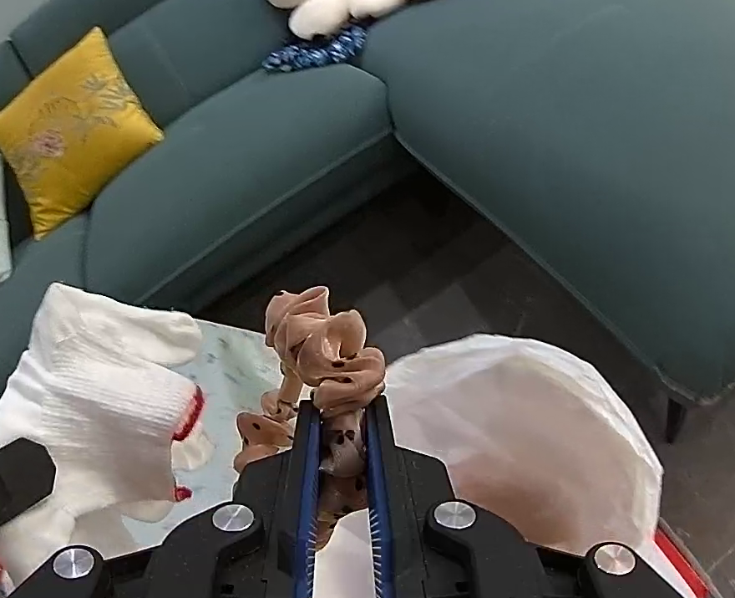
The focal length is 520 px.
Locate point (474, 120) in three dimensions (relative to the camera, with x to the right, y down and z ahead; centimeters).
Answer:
(15.6, -25.5, 70.8)

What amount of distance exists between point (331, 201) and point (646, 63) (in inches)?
24.81

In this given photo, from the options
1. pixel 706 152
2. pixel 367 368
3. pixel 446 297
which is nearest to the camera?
pixel 367 368

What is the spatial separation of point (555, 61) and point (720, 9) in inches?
13.47

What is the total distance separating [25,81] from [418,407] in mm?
1473

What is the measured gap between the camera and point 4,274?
1.044 meters

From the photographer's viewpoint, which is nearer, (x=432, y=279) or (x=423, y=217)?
(x=432, y=279)

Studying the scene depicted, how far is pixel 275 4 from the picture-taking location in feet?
4.017

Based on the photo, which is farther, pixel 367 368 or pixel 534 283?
pixel 534 283

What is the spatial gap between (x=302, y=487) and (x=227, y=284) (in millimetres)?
957

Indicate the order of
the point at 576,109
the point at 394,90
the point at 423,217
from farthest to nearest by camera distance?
the point at 423,217
the point at 394,90
the point at 576,109

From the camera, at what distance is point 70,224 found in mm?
1123

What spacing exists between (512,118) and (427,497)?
654mm

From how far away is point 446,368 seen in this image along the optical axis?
37.3cm

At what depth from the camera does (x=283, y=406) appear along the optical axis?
5.96 inches

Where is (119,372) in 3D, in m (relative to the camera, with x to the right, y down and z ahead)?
(-0.074, 0.022, 0.141)

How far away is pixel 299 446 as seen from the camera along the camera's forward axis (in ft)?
0.323

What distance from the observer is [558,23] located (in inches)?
29.22

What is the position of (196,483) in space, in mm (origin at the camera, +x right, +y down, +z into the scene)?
(-148, 162, 419)

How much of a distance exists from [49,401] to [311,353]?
0.086m

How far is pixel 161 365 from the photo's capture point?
0.505 feet

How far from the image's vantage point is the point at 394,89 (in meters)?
0.907

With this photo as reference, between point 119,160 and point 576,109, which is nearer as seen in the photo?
point 576,109
